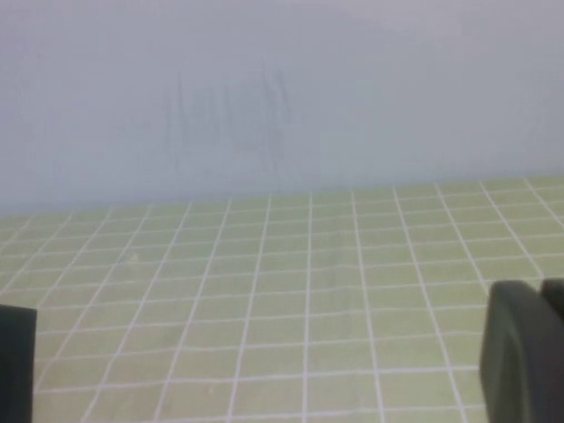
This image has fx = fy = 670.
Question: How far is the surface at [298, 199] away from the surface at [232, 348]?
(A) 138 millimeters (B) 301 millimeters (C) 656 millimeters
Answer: B

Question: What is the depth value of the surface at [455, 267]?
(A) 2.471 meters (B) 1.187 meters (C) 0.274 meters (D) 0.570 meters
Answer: D

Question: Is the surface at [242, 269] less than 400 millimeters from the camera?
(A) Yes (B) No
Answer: B

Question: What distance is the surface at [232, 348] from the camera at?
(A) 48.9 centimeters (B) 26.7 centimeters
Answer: A

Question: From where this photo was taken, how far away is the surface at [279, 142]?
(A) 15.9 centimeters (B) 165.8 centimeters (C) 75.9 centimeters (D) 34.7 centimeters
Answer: C

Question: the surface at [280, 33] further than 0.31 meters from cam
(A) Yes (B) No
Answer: A

